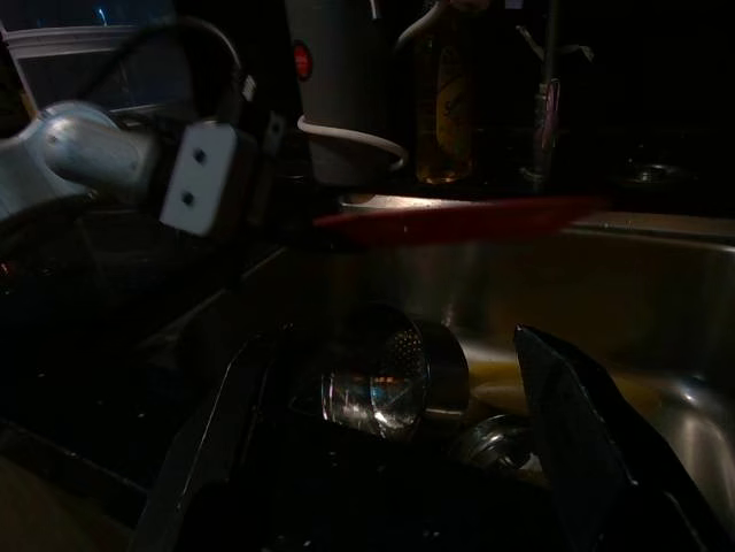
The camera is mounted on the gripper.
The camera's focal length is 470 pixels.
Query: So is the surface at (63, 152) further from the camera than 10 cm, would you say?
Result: Yes
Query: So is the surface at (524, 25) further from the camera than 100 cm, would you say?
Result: No
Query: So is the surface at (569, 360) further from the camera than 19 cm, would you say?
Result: No
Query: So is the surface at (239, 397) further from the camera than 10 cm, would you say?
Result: No
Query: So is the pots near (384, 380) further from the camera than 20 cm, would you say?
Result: Yes
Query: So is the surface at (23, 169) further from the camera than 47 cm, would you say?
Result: No
